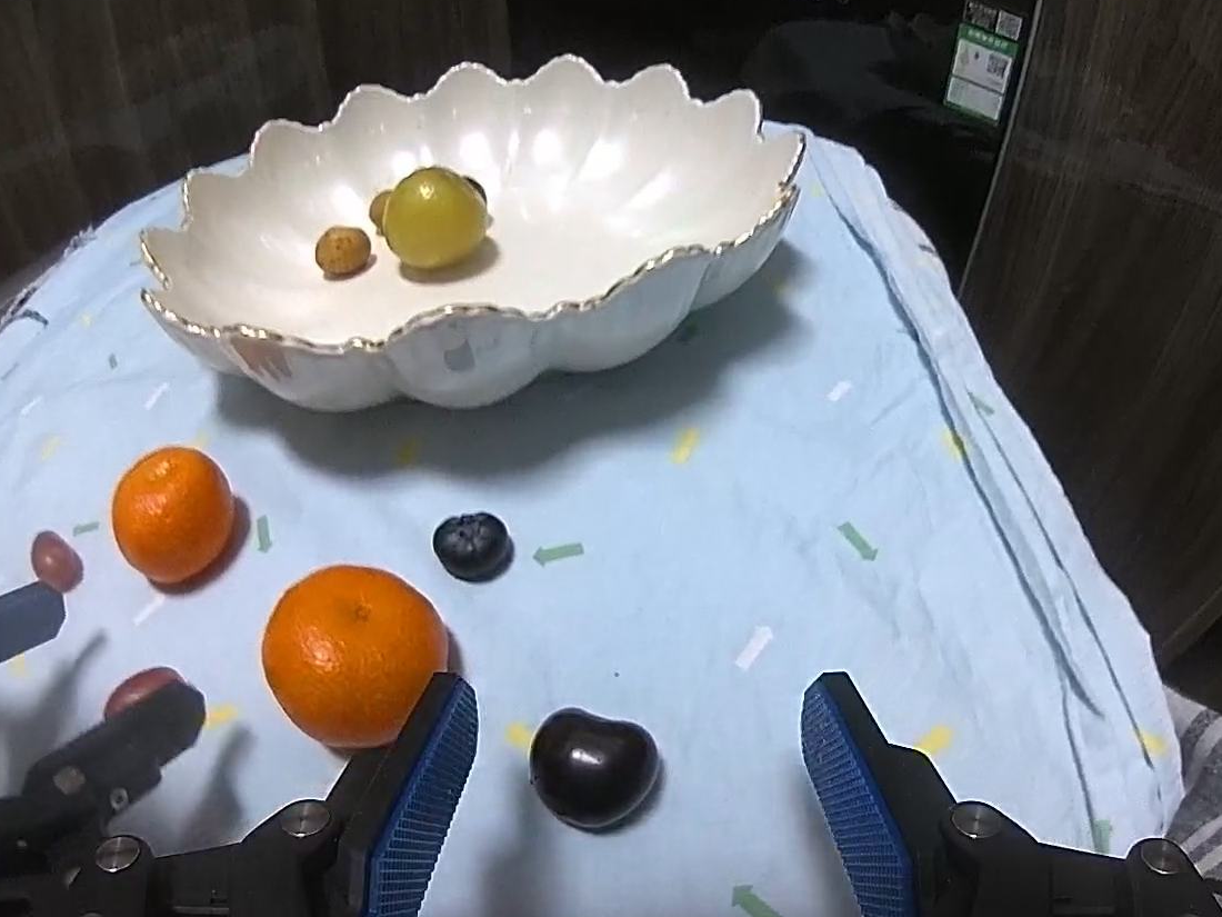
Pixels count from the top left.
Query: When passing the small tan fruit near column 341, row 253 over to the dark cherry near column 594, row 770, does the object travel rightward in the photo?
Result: yes
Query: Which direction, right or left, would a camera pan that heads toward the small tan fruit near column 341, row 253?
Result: left
